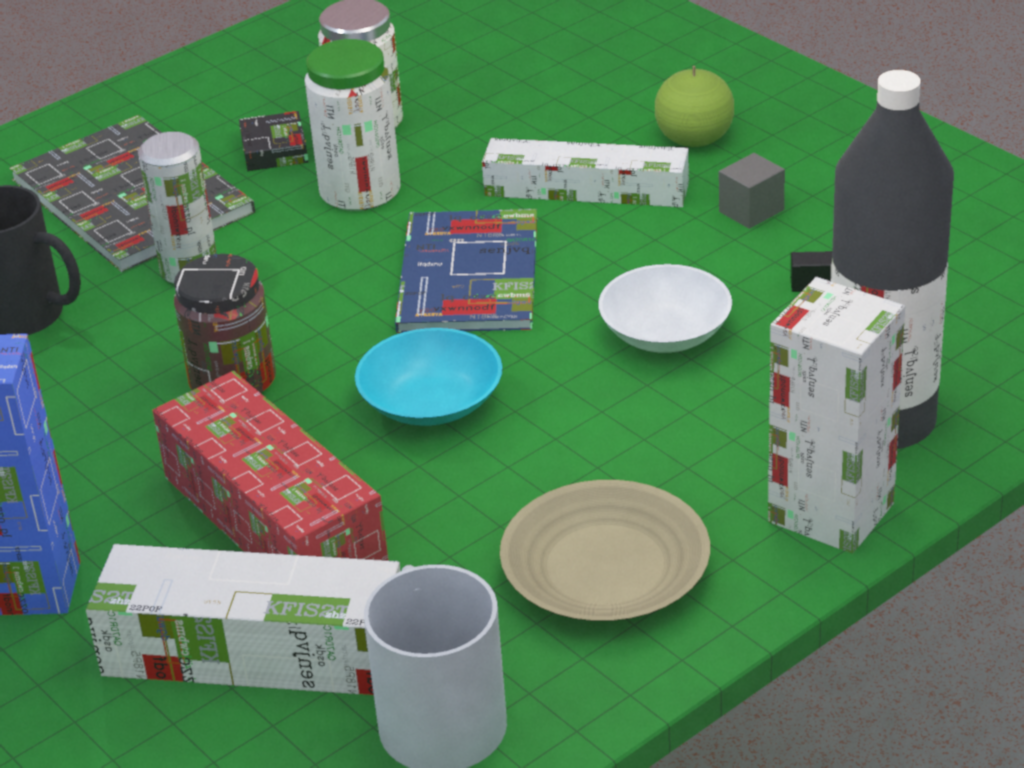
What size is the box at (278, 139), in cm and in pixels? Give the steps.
Physical span ≈ 5.9 cm
Endpoints: (243, 145), (303, 136)
Apparent span = √((303 - 243)² + (145 - 136)²) = 61 px
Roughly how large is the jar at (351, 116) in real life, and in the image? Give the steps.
Physical span ≈ 15.8 cm
Endpoints: (342, 39), (363, 210)
Apparent span = √((363 - 342)² + (210 - 39)²) = 172 px
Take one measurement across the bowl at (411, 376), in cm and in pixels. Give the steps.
Physical span ≈ 11.9 cm
Endpoints: (355, 376), (499, 376)
Apparent span = 499 - 355 = 144 px
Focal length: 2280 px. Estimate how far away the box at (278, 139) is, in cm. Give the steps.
Distance = focal length · physical span / apparent span = 2280 · 5.9 / 61 = 220.5 cm
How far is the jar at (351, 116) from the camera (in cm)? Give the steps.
Distance = focal length · physical span / apparent span = 2280 · 15.8 / 172 = 209.4 cm
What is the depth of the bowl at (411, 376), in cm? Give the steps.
Distance = focal length · physical span / apparent span = 2280 · 11.9 / 144 = 188.4 cm
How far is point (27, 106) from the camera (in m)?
3.63
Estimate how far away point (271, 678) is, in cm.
163.1
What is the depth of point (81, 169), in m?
2.19
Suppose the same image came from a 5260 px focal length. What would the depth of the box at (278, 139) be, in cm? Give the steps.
Distance = focal length · physical span / apparent span = 5260 · 5.9 / 61 = 508.8 cm
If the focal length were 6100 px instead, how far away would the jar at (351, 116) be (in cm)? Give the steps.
Distance = focal length · physical span / apparent span = 6100 · 15.8 / 172 = 560.3 cm
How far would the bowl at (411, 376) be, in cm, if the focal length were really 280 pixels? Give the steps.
Distance = focal length · physical span / apparent span = 280 · 11.9 / 144 = 23.1 cm
